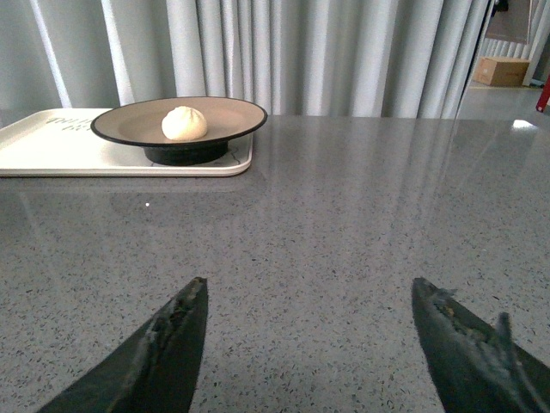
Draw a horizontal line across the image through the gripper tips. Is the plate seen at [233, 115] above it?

yes

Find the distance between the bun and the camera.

43.3cm

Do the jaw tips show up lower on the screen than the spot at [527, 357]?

no

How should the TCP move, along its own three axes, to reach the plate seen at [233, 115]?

left 7.2cm; down 6.4cm; forward 43.8cm

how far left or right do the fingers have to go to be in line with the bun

left 12.6cm

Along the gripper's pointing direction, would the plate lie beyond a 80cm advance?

no

